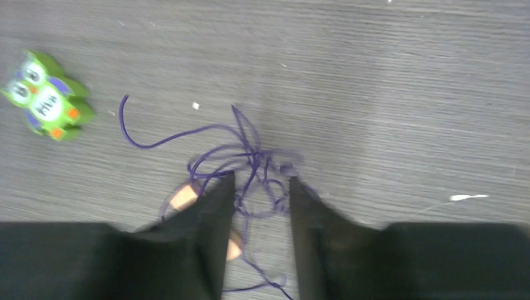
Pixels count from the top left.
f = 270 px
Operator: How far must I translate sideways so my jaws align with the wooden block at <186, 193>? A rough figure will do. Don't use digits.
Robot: seven centimetres left
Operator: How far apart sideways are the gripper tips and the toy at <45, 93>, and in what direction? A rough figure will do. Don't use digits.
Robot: nineteen centimetres left
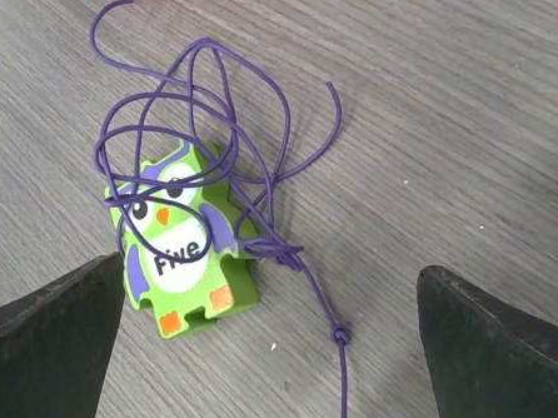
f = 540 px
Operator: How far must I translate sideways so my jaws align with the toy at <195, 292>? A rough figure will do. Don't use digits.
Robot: three centimetres left
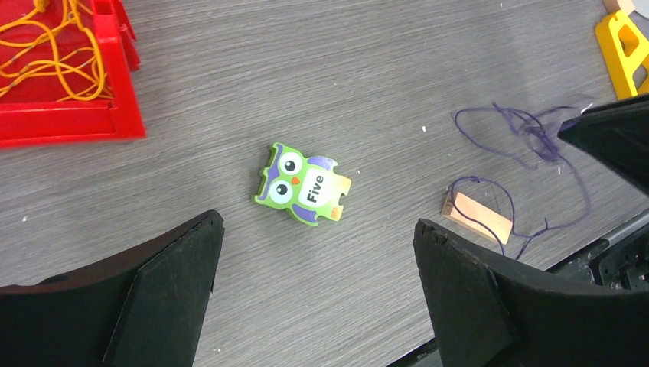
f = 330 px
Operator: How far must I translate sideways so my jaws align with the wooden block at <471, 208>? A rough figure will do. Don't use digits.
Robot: fourteen centimetres right
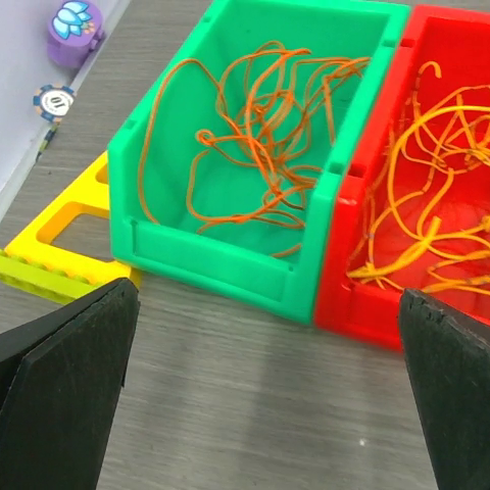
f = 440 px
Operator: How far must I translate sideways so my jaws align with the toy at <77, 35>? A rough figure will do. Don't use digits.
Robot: eighteen centimetres left
